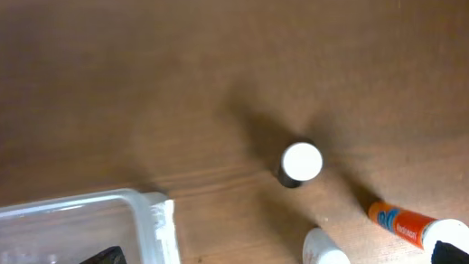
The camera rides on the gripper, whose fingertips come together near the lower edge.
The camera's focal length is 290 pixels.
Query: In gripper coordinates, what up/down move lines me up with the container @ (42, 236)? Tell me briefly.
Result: Move the gripper 15.7 cm down.
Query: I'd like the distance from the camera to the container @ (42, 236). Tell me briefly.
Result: Roughly 34.0 cm from the viewpoint.
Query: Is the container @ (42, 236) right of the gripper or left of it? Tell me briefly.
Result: My answer: left.
